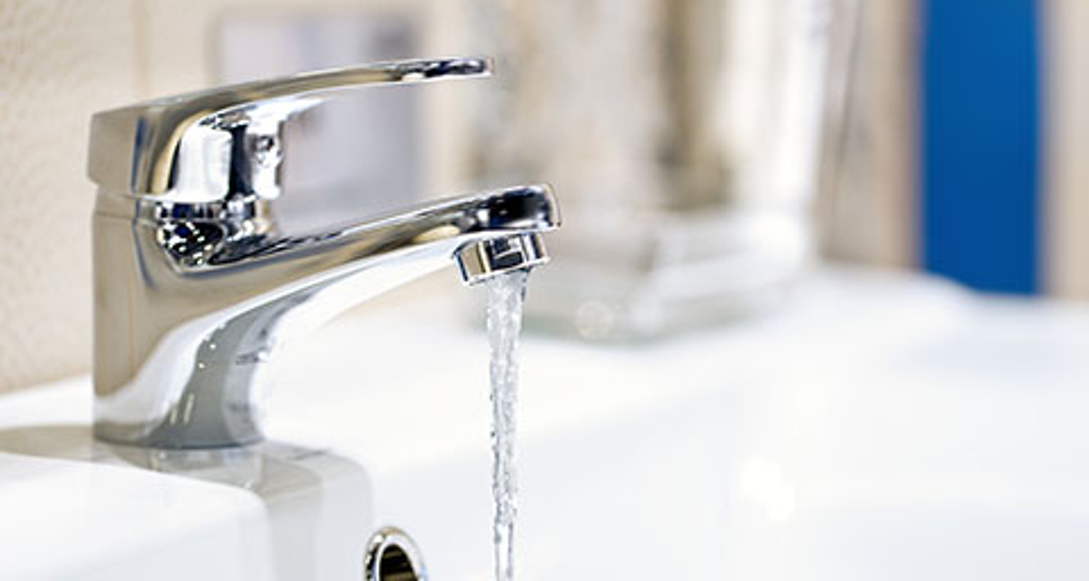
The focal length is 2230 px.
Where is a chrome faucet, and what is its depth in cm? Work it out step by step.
Position in the image: (243, 259)
Edges: (98, 323), (543, 187)
Size in the image = √((543 - 98)² + (323 - 187)²) = 465 px
Physical size ≈ 14.2 cm
Distance from the camera = focal length × physical size / size in the image = 2230 × 14.2 / 465 = 68.1 cm
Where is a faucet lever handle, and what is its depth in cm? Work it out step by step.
Position in the image: (230, 132)
Edges: (89, 173), (488, 60)
Size in the image = √((488 - 89)² + (173 - 60)²) = 415 px
Physical size ≈ 12.6 cm
Distance from the camera = focal length × physical size / size in the image = 2230 × 12.6 / 415 = 67.7 cm
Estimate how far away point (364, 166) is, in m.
0.922
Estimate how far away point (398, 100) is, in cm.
94.2
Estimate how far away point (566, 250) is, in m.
0.958
